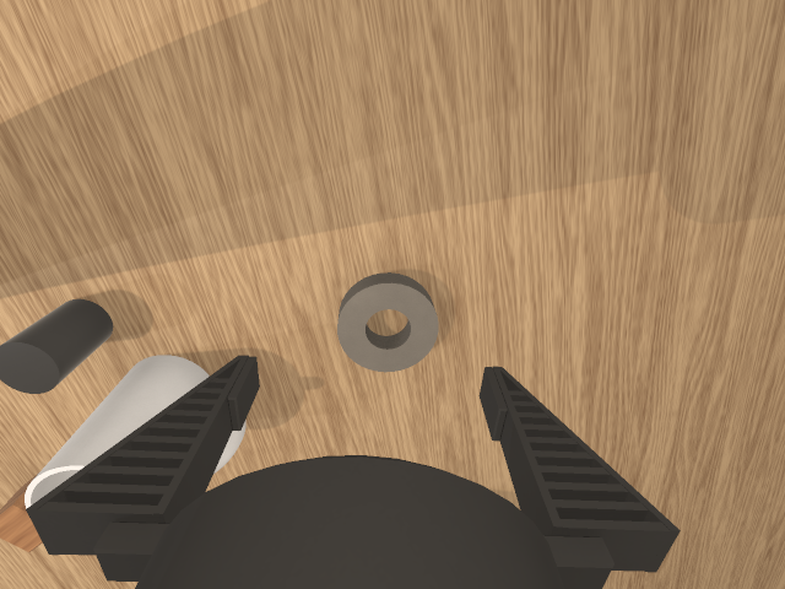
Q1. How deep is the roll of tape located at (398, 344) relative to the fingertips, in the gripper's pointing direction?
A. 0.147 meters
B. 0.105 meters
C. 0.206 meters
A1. A

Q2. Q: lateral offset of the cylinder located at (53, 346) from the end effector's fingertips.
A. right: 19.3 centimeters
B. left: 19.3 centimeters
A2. B

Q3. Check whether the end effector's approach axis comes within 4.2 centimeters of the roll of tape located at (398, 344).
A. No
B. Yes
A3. A

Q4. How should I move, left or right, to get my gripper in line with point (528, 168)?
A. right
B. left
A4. A

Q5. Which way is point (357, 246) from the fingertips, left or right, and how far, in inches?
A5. Left: 0.6 inches

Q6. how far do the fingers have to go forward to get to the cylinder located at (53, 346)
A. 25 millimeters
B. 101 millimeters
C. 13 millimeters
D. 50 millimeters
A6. B

